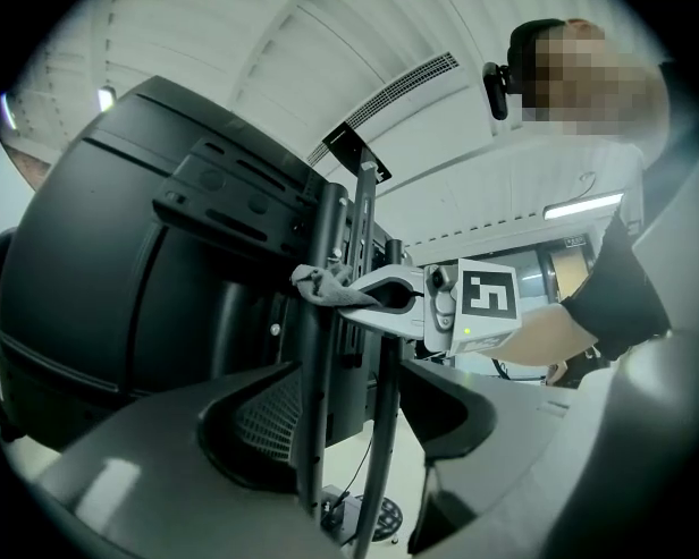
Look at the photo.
At what distance from the camera does pixel 193,298 appear? ~7.7 in
Pixel 468,177 — depth? ~61.1 in
Out of pixel 481,267 and pixel 268,171, which is closer in? Pixel 481,267
What distance separates pixel 302,352 from the camera? ~7.6 in
From the camera, how far is pixel 235,288? ~9.0 in
Can you measure pixel 302,352 to pixel 235,288? ~5.5 in
camera to pixel 479,170 distance pls ~55.8 in
Compute the norm of the vector from pixel 479,170 to pixel 193,298. ~93.6 in
